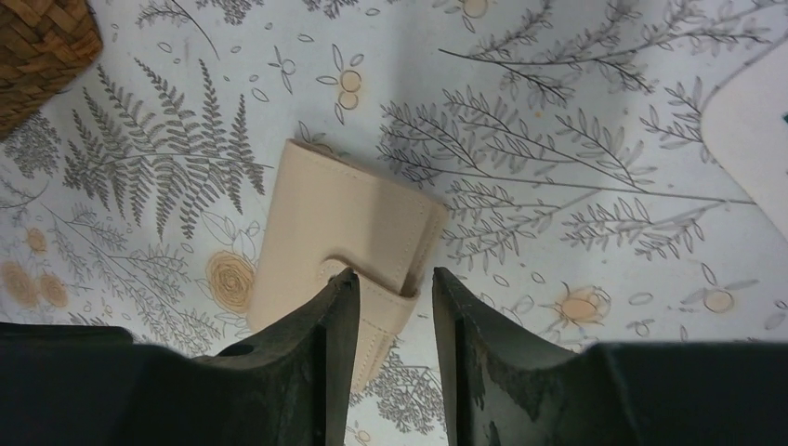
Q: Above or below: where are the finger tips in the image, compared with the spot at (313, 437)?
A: Above.
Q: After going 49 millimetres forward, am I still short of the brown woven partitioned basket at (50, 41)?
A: Yes.
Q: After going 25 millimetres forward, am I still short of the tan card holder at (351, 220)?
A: Yes.
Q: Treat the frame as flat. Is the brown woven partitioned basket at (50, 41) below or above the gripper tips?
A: Above.
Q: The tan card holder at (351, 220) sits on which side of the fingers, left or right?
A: Left!
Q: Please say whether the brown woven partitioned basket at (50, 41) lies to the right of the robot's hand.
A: No.
